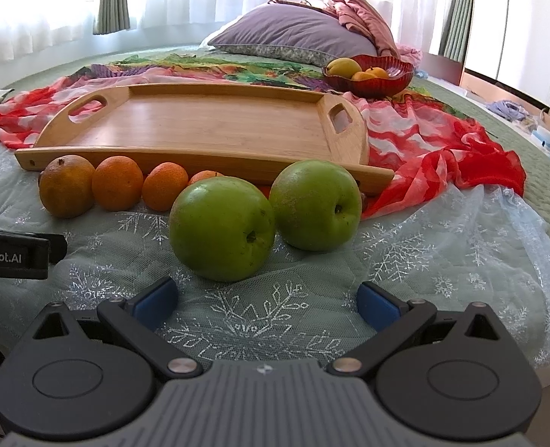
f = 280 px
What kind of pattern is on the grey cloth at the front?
Glittery snowflake shapes
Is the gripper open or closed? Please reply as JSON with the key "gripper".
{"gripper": "open"}
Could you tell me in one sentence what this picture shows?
A black gripper with blue pads faces a row of green and orange-brown fruit in front of an empty wooden tray, on a surface covered in sheer cloths, with a red bowl and a pillow behind.
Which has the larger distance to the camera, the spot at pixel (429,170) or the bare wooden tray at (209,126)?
The bare wooden tray at (209,126)
